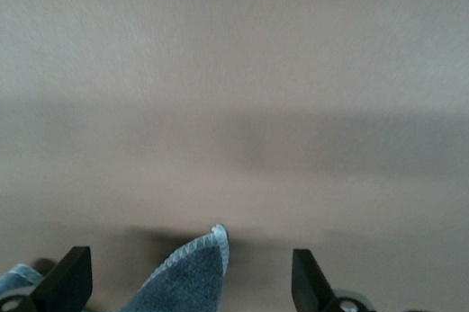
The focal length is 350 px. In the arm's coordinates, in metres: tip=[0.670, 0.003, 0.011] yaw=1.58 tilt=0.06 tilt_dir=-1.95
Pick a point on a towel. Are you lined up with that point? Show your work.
Towel: pixel (173, 309)
Going straight down, the gripper lands at: (196, 252)
Offset right in the picture ≈ -0.011 m
Offset up in the picture ≈ -0.025 m
Picture right, in the arm's axes = (cos(yaw), sin(yaw)) = (cos(1.58), sin(1.58)) = (-0.009, 1.000)
Picture up, in the arm's axes = (-sin(yaw), cos(yaw)) = (-1.000, -0.009)
Move = offset right × picture right + offset up × picture up = -0.011 × (-0.009, 1.000) + (-0.025) × (-1.000, -0.009) = (0.025, -0.011) m
Goal = tip + move = (0.670, 0.003) + (0.025, -0.011) = (0.695, -0.008) m
Length of the move = √(0.025² + (-0.011)²) = 0.027 m
Lined up (within 0.02 m)? 0.027 ≥ 0.02, so no
